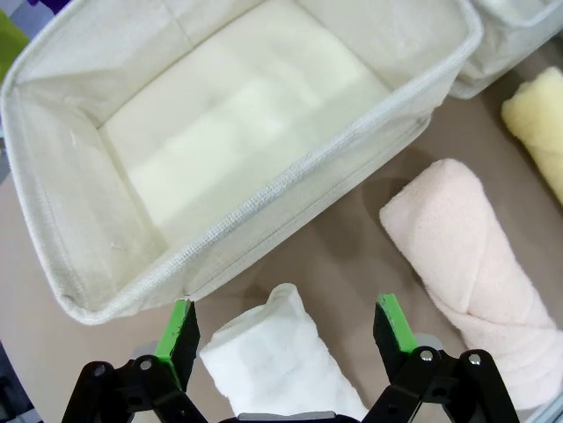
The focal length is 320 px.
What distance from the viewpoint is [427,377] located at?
0.08 meters

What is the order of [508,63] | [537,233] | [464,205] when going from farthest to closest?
[537,233] → [508,63] → [464,205]

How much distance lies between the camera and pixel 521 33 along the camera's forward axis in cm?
15.6

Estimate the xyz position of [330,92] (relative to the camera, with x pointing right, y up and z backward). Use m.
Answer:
(0.045, 0.112, -0.269)

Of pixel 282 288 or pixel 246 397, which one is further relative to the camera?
pixel 282 288

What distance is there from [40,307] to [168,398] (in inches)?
13.22

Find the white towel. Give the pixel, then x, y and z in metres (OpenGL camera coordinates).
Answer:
[281,353], at (0.001, -0.085, -0.185)

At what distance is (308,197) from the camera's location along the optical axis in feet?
0.67

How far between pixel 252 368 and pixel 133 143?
0.772 ft

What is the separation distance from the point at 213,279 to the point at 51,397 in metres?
0.29

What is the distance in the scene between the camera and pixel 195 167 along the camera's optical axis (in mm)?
277

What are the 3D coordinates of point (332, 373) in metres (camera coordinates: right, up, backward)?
(0.035, -0.106, -0.197)

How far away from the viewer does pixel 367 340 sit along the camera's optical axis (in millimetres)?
246

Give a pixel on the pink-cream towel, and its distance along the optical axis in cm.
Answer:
(466, 256), 18.2 cm

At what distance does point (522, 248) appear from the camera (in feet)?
0.77

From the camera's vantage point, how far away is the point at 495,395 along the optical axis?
2.62 inches

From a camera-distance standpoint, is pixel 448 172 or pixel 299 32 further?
pixel 299 32

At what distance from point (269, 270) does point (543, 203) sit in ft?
0.90

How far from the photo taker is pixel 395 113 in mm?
146
